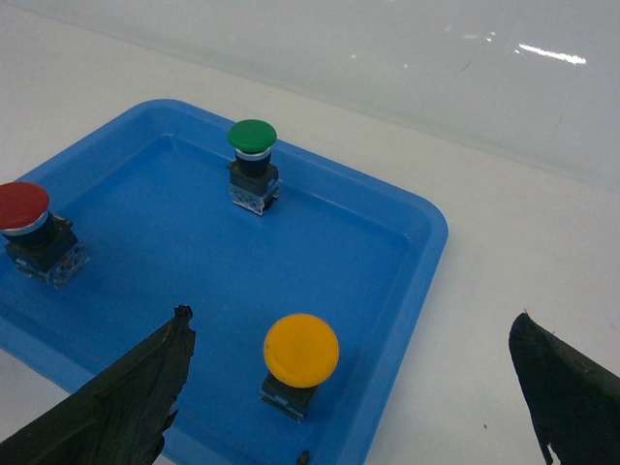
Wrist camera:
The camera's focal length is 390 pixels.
(1) How much farther away does pixel (195, 143) sit than pixel (332, 240)?
A. 6.3 cm B. 11.6 cm
Solution: A.
(2) Which is nearer to us in this shot, pixel (572, 230) or pixel (504, 138)?
A. pixel (572, 230) B. pixel (504, 138)
Solution: A.
(3) What distance is there between pixel (572, 230) and pixel (277, 160)?
A. 29.5 cm B. 48.0 cm
Solution: A.
